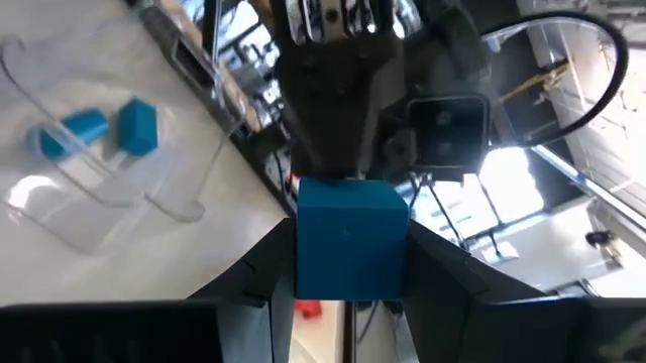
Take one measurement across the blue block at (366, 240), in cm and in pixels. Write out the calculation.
True size ≈ 3.0 cm
Endpoints: (297, 238), (406, 242)
Size in pixels = √((406 − 297)² + (242 − 238)²) = 109 px
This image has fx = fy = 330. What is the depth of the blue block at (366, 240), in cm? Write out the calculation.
Distance = focal length × true size / size in pixels = 330 × 3.0 / 109 = 9.1 cm
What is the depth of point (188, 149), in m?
0.472
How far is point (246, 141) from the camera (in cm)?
60.2
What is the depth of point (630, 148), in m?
3.345
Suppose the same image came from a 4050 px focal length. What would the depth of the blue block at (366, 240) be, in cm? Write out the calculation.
Distance = focal length × true size / size in pixels = 4050 × 3.0 / 109 = 111.5 cm
